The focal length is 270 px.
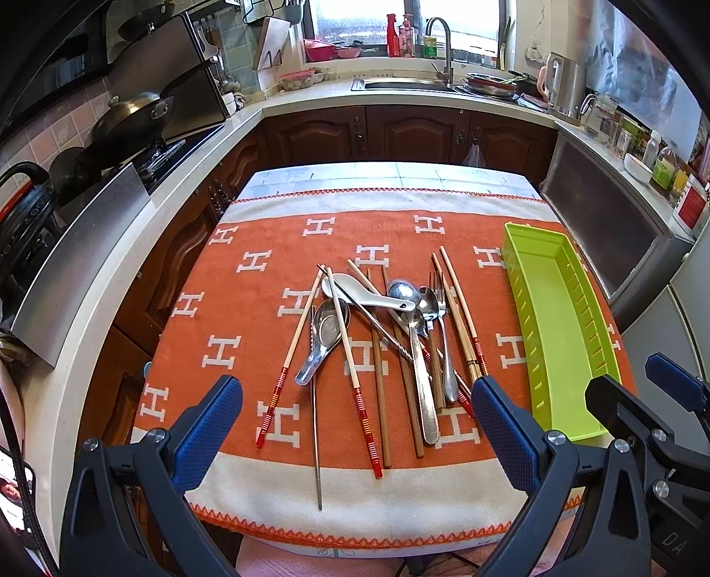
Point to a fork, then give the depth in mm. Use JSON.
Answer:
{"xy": [442, 310], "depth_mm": 309}

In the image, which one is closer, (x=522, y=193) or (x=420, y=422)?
(x=420, y=422)

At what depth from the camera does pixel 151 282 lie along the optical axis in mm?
372

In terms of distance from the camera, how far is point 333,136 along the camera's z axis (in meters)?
0.818

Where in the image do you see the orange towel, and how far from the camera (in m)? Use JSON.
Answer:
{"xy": [247, 319], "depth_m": 0.325}

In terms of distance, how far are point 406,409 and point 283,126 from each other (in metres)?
0.938

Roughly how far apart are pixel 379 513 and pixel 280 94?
4.203 ft

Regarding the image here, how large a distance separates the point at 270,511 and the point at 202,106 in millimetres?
1015

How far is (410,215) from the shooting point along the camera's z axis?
0.426m

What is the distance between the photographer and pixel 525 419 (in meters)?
0.073

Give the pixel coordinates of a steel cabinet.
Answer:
(599, 212)

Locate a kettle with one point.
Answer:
[563,85]

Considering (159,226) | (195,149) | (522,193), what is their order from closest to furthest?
(159,226) → (522,193) → (195,149)

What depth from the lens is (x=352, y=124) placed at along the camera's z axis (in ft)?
2.568

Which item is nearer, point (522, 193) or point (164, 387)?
point (164, 387)

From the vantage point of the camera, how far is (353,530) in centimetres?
17.9

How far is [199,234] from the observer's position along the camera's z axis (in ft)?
1.700

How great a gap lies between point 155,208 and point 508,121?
1074 mm

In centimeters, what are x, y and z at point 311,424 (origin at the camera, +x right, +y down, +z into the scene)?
(-4.1, 11.9, 24.6)

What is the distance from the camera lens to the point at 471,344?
0.285 metres

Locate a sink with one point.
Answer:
[399,85]

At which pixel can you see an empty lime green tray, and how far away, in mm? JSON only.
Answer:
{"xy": [559, 329], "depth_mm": 280}

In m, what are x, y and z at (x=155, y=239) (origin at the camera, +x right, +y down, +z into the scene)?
(-0.326, -0.102, 0.357)
